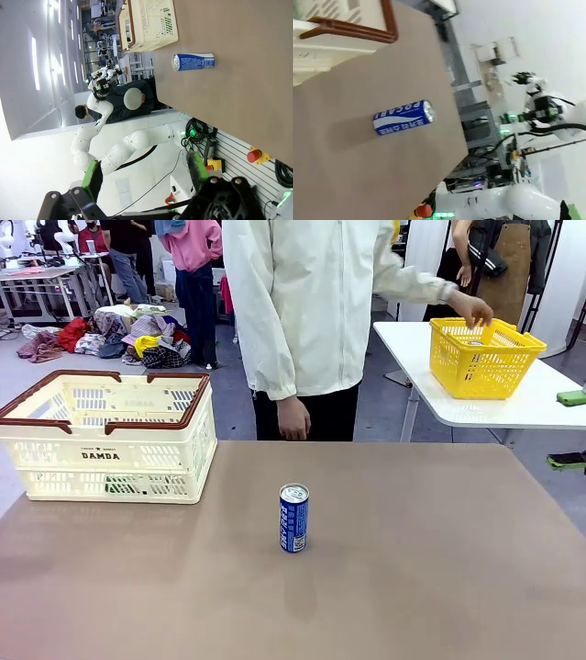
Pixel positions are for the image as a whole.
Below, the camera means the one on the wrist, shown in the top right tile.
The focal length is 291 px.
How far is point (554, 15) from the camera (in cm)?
333.9
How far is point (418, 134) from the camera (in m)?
0.81
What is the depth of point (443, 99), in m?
1.05
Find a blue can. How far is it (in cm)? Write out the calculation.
Pixel: (404, 118)
Edge pixels: (400, 106), (406, 129)
Apparent size = √((406 - 400)² + (129 - 106)²) = 24 px
Actual size ≈ 4.9 cm
Depth = focal length · actual size / apparent size = 291 · 4.9 / 24 = 59.4 cm
